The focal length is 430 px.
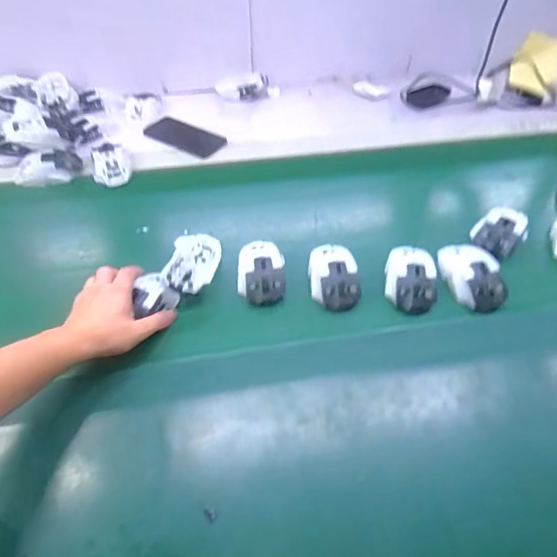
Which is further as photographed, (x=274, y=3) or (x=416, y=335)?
(x=274, y=3)

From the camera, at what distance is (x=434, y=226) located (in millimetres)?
739

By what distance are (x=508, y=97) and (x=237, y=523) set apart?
3.234 feet

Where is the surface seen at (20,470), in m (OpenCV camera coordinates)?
(-0.267, 0.198, 0.450)

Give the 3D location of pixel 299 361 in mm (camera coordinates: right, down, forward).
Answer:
(26, 106, 559)

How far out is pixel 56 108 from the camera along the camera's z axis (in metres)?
0.83

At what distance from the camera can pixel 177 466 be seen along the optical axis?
0.48m

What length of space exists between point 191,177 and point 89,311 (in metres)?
0.35

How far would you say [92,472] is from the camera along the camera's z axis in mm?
461

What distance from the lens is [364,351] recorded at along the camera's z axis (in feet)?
1.87

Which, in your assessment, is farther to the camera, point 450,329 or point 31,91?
point 31,91

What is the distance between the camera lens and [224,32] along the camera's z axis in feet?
3.21

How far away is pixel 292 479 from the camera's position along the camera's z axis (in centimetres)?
47.3

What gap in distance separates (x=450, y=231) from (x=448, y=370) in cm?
28.4

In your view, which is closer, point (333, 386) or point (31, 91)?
point (333, 386)

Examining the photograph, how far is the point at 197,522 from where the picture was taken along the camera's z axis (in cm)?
44.5

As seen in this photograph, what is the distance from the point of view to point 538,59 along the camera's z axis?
3.347 feet

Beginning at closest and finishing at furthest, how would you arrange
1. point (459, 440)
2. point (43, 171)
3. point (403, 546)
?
point (403, 546)
point (459, 440)
point (43, 171)

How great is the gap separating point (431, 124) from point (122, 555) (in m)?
0.89

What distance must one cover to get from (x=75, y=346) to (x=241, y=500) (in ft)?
0.80

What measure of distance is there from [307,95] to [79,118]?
48.6 cm

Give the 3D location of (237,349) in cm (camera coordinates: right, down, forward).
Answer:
(-5.4, 9.1, 56.2)

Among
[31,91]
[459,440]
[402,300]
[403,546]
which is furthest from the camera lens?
[31,91]
